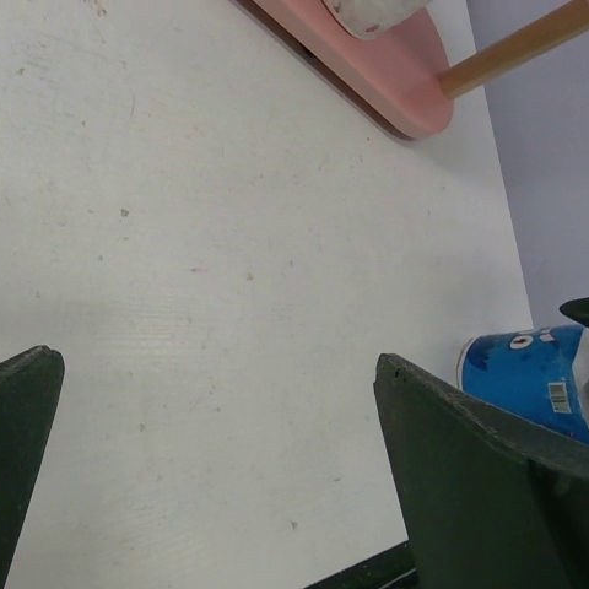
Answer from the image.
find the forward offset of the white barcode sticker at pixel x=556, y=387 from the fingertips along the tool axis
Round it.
14cm
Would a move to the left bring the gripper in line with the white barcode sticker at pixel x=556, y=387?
no
